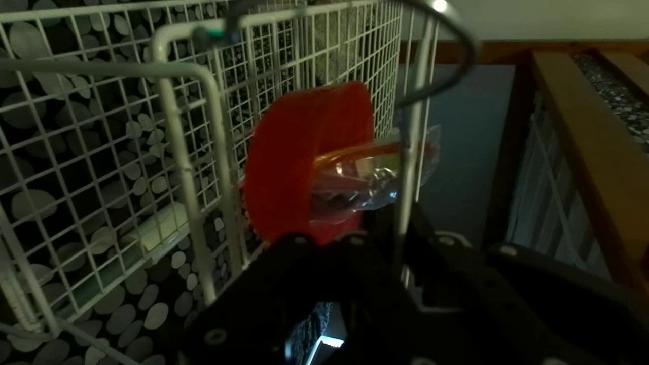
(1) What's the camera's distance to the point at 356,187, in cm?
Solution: Approximately 24.6 cm.
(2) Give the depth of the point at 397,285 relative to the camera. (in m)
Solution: Approximately 0.095 m.
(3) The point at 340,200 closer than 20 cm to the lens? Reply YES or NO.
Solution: NO.
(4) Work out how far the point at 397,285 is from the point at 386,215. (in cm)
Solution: Approximately 5.9 cm.
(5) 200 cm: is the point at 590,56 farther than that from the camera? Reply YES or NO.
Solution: NO.
